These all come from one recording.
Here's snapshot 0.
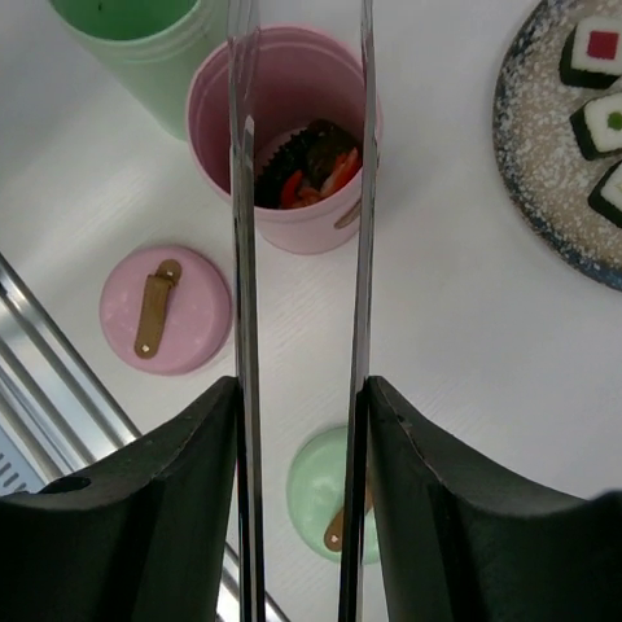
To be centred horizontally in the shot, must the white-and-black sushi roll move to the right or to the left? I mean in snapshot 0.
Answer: Left.
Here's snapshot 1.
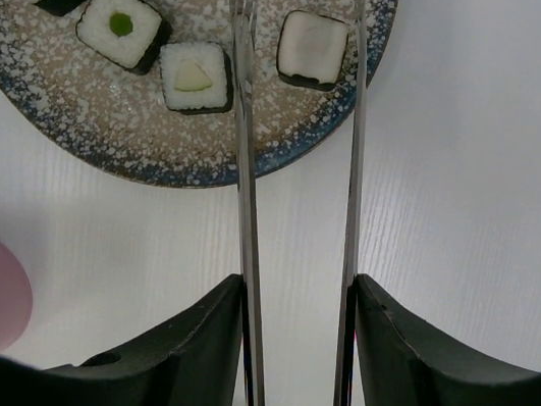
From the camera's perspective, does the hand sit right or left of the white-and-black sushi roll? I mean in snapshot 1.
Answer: Right.
